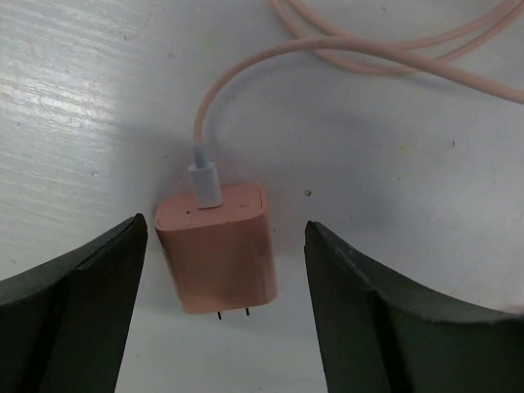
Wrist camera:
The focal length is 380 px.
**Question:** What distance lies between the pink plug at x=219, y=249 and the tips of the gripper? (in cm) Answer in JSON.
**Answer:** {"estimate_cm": 1.5}

